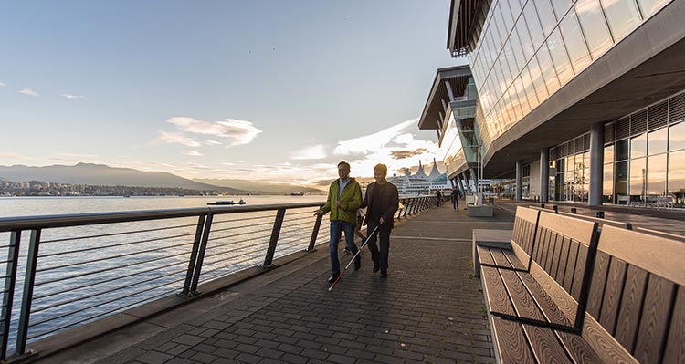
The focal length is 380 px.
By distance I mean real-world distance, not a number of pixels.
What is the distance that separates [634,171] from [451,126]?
3211 cm

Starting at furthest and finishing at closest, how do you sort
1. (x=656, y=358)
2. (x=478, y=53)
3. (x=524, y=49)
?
(x=478, y=53)
(x=524, y=49)
(x=656, y=358)

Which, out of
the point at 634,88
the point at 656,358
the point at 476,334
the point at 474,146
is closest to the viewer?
the point at 656,358

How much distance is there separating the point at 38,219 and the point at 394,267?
4993 mm

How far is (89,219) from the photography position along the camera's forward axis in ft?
10.8

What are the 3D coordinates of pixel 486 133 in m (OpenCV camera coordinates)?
(11.73, -3.95, 31.06)

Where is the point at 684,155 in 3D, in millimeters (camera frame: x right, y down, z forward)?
(11652, -902, 12977)

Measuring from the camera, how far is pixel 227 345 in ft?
10.7

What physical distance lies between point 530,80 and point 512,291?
16.7 m

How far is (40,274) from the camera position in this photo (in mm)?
10430

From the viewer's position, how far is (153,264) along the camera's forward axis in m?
11.3

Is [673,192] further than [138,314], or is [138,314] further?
[673,192]

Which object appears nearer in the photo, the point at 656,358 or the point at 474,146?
the point at 656,358

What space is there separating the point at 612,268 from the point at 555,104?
1533cm

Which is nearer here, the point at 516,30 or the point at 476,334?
the point at 476,334

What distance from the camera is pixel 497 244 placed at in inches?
230

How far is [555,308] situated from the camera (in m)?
2.82

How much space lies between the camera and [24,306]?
2.96 meters

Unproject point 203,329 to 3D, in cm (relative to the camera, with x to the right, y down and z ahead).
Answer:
(-131, 139, 357)

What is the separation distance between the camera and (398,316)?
4020 millimetres

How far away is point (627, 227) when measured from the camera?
234 cm

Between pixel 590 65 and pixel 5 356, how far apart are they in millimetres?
14725

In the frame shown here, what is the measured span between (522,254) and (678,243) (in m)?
3.31
